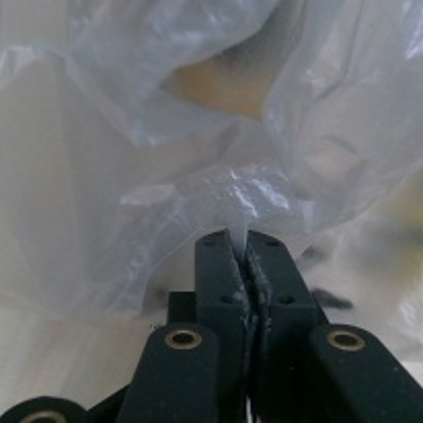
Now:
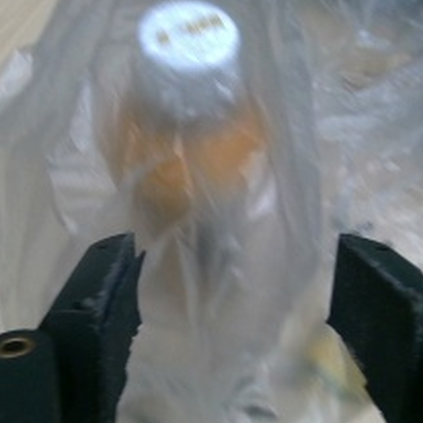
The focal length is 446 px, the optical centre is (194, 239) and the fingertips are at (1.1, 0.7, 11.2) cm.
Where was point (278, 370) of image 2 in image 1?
[359, 245]
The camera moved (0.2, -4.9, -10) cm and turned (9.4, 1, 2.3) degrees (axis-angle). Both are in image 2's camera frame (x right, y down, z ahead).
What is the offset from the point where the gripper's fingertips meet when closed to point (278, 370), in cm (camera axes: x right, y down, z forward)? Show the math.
Match in image 1: (359, 245)
Lens distortion: small
Without the rotation = (359, 245) rotated by (-9.4, -1, -2.3) degrees = (354, 312)
Shift in x = 354 − 278 = 76 px
Pixels from centre = 354 − 194 = 160 px
Depth = (focal length × move right − pixels from centre × move ahead) ÷ shift = (446 × 0.2 − 160 × (-10)) ÷ 76 = (89.2 − (-1600)) ÷ 76 = 1689.2 ÷ 76 = 22.2 cm
Right of the camera = (x − centre x) × depth ÷ focal length = (278 − 194) × 22.2 ÷ 446 = 4.2 cm
Down from the camera = (y − centre y) × depth ÷ focal length = (370 − 239) × 22.2 ÷ 446 = 6.5 cm
Offset = (right, down, depth) − fingertips = (4.2, 6.5, 22.2) − (1.1, 0.7, 11.2) = (3.1, 5.8, 11.0) cm
Between the fingers? no
